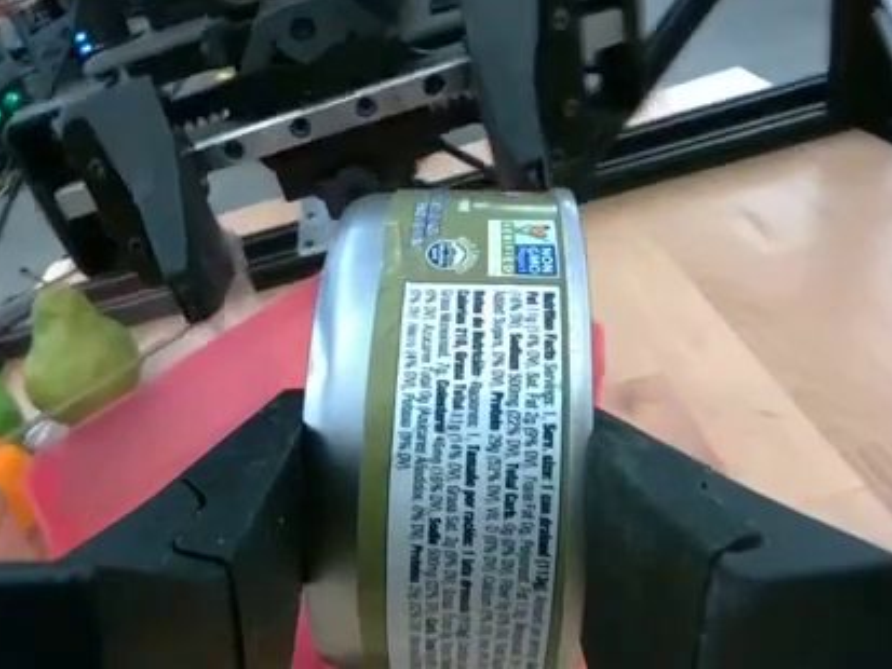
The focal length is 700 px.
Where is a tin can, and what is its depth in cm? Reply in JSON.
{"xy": [448, 406], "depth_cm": 8.9}
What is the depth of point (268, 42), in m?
0.20
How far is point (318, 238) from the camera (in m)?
0.58
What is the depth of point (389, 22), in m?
0.20
